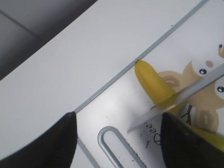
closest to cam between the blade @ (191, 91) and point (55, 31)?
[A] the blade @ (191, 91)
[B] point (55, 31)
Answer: A
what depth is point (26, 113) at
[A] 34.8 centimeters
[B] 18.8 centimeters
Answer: A
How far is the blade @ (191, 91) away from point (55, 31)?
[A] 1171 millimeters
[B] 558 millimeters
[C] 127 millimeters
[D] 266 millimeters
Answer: D
